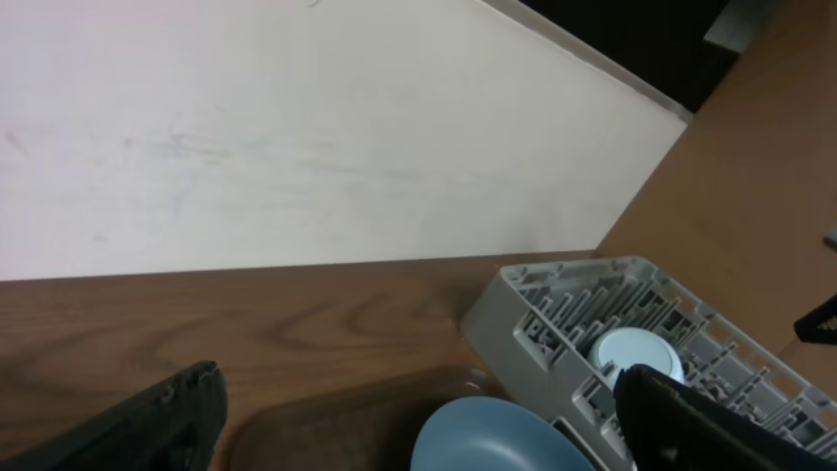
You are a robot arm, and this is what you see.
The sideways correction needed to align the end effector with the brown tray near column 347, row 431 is 2.6 inches left.
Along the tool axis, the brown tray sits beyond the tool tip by 7.6 inches.
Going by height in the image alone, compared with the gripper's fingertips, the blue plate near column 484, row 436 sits lower.
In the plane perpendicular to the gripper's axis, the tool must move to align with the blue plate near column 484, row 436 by 2.4 inches right and 11.1 inches down.
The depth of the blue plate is 16.1 inches.
